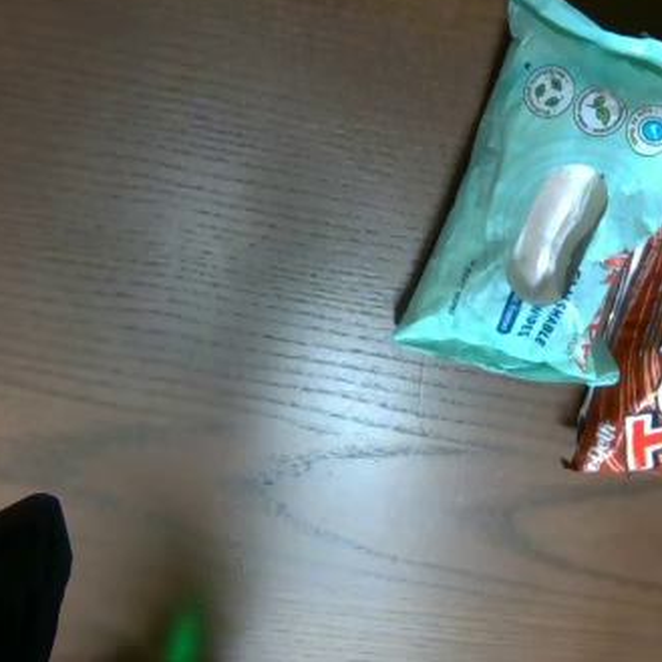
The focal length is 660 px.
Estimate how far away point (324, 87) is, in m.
0.208
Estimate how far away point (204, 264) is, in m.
0.237
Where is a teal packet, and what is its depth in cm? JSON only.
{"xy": [618, 119], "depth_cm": 17.9}
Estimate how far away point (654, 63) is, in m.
0.181
